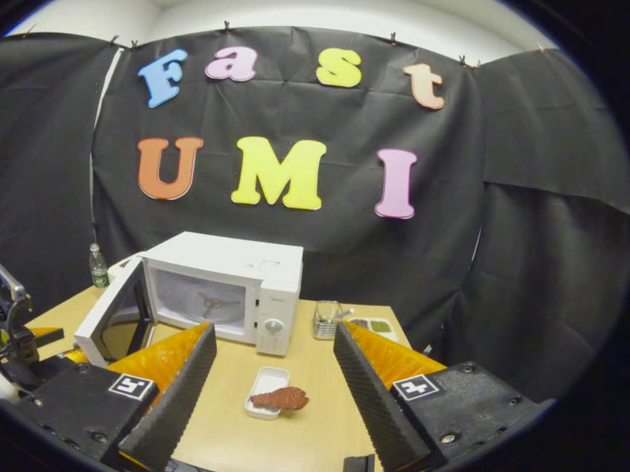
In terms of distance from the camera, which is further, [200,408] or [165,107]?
[165,107]

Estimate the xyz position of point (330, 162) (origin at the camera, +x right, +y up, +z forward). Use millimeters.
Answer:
(72, 331, 942)

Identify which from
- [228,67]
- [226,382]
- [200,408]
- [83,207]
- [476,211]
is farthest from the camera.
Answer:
[476,211]

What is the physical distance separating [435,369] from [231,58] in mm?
1265

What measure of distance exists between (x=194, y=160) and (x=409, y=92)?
3.379 ft

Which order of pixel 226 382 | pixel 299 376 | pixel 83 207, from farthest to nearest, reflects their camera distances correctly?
pixel 83 207, pixel 299 376, pixel 226 382

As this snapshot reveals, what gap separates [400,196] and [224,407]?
98.1 cm

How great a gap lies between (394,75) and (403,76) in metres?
0.048

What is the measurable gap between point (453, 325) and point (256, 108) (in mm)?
1472

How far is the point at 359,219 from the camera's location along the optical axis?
97.3 cm

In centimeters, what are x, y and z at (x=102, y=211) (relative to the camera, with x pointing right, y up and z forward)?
(-103.6, 13.7, 86.6)

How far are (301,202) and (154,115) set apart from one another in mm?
817

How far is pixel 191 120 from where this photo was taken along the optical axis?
841mm

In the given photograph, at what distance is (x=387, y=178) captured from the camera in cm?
93.9

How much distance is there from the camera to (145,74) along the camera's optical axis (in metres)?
0.697

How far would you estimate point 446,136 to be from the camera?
89.1 centimetres

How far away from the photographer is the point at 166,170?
2.899 feet

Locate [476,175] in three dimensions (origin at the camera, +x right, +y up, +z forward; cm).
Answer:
(77.6, 30.5, 93.2)

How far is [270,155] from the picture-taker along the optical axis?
0.928m

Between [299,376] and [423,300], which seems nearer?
[299,376]

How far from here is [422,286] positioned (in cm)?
103.8

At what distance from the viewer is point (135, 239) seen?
3.009ft

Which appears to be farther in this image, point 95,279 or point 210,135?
point 210,135
